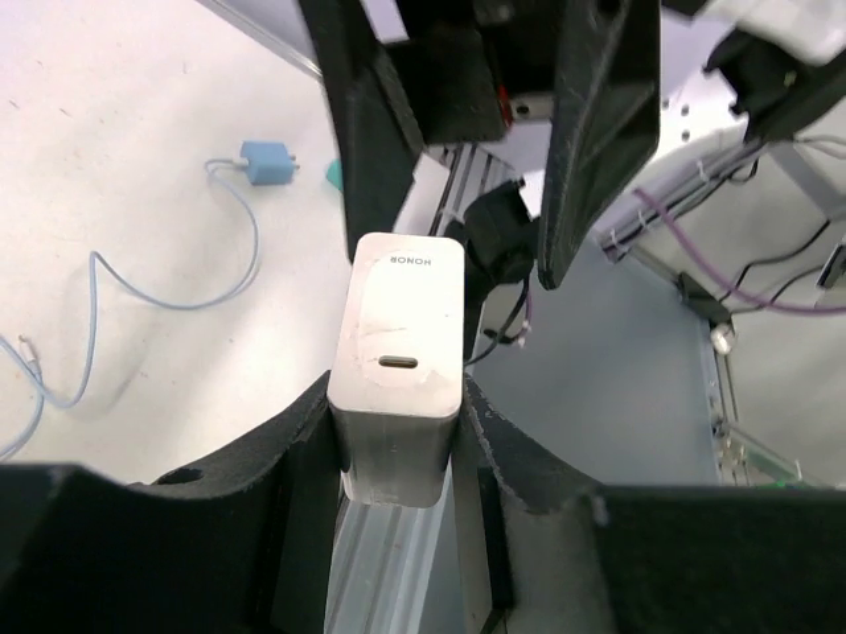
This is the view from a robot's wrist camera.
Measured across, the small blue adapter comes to 51 millimeters.
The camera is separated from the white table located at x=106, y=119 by 494 millimeters.
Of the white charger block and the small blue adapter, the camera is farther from the small blue adapter.
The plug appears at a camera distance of 365 millimeters.
